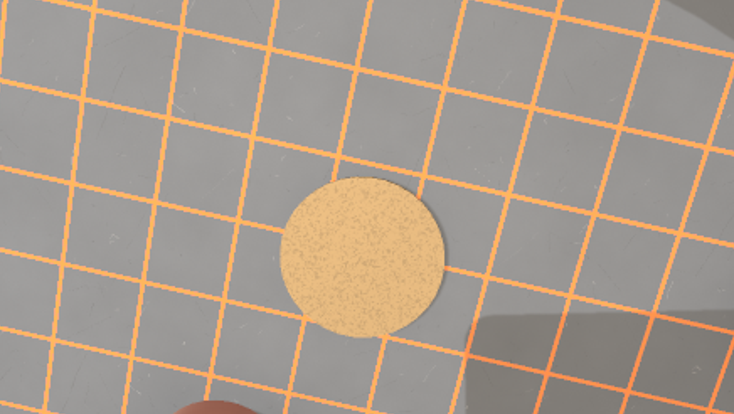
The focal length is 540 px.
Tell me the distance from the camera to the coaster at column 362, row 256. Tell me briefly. It's roughly 28.3 cm from the lens.
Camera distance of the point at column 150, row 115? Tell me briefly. Close to 28.3 cm.
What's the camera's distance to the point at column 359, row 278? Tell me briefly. About 28.5 cm from the camera.
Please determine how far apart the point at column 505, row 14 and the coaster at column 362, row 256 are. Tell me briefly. Just about 14.1 cm.
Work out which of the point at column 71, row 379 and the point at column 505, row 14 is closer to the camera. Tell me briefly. Should be the point at column 505, row 14.
